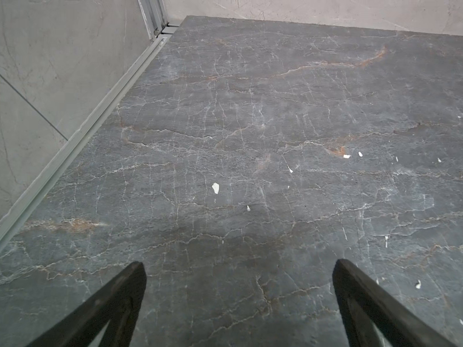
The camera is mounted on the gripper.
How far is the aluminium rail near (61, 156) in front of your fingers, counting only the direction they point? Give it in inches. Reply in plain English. In the gripper's forward direction, the gap from the tips to the aluminium rail near (61, 156) measures 7.2 in.
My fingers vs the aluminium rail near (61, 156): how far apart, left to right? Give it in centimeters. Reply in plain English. Taken left-right from the claw, the aluminium rail near (61, 156) is located 23.6 cm to the left.
